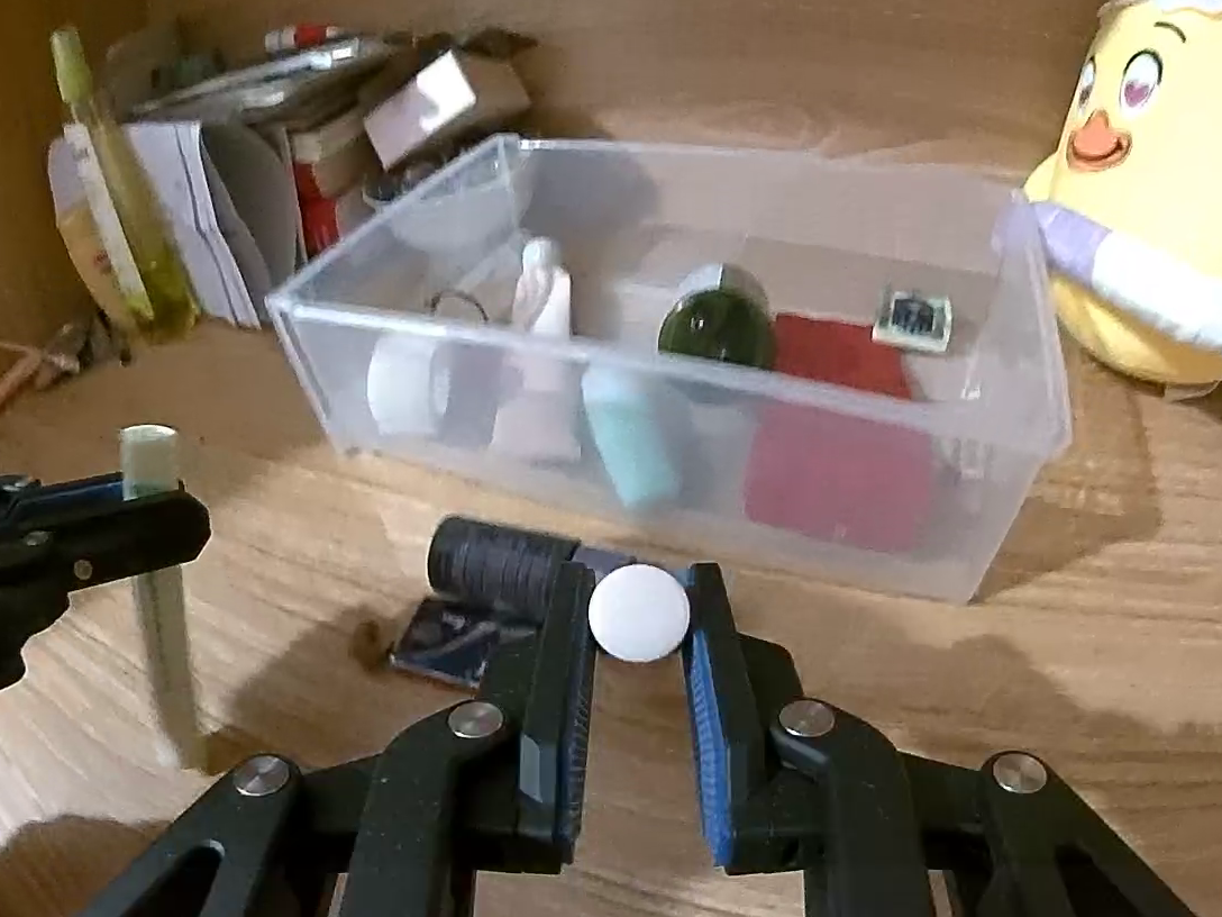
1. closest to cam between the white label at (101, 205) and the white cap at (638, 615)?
the white cap
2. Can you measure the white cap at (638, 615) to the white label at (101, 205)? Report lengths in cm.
41.8 cm
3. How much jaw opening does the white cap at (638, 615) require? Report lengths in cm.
1.5 cm
